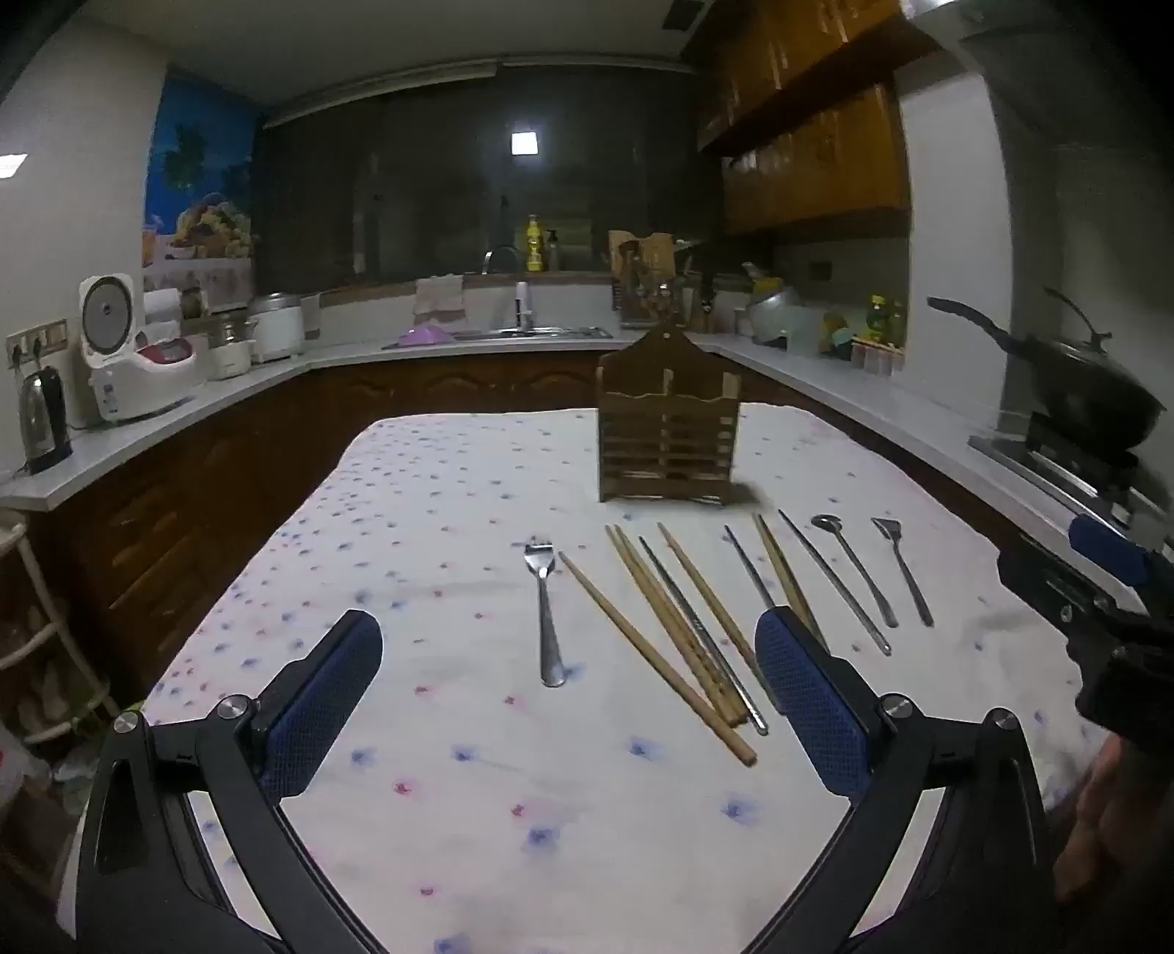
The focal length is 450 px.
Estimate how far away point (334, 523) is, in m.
0.43
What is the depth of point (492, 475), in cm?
54.2
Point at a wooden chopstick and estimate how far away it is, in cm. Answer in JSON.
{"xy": [674, 624], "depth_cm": 30.0}
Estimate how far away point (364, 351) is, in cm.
152.1
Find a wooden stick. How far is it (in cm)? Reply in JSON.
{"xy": [625, 627], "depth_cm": 29.8}
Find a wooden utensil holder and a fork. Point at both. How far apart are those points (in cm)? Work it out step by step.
Wooden utensil holder: pixel (670, 402), depth ~ 43.3 cm
Fork: pixel (540, 551), depth ~ 38.7 cm
Difference in the image plane ~ 18.6 cm
Depth difference = 43.3 - 38.7 = 4.6 cm
Total distance = sqrt(difference in the image plane**2 + depth difference**2) = sqrt(18.6**2 + 4.6**2) = 19.2 cm
